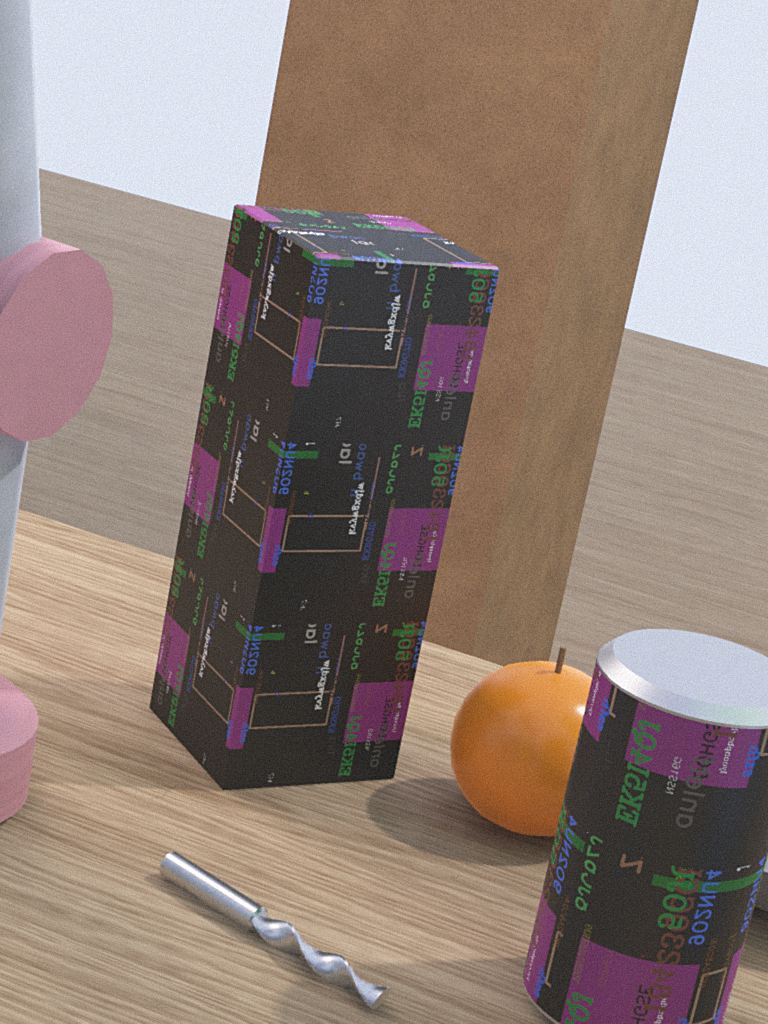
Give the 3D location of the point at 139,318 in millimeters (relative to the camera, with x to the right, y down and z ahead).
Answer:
(-504, -399, 4737)

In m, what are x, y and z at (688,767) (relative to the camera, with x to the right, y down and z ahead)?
(0.091, 0.076, 0.683)

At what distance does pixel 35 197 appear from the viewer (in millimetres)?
717

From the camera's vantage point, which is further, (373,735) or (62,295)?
(373,735)

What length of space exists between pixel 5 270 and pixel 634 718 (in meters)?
0.236

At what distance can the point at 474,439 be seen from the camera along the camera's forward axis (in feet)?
7.490

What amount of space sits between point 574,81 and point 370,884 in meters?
1.478

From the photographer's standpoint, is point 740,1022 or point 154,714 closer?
point 740,1022

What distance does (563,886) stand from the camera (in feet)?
2.350

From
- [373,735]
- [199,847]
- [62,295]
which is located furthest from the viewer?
[373,735]

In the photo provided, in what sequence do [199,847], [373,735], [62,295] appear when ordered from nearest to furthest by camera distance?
[62,295]
[199,847]
[373,735]

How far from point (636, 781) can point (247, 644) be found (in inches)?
7.31

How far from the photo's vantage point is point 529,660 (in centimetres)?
259.0

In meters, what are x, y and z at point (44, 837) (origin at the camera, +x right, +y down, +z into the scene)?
(-0.116, 0.111, 0.783)

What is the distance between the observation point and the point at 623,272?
2.476 m

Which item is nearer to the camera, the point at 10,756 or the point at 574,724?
the point at 10,756

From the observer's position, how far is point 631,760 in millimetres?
690

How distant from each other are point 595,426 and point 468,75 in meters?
0.510

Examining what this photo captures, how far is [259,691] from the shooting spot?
833 millimetres

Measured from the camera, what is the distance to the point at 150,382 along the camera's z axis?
14.155 ft

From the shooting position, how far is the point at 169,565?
104.9cm

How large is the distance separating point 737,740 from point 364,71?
1.636 meters

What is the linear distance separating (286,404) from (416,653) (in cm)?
11.9
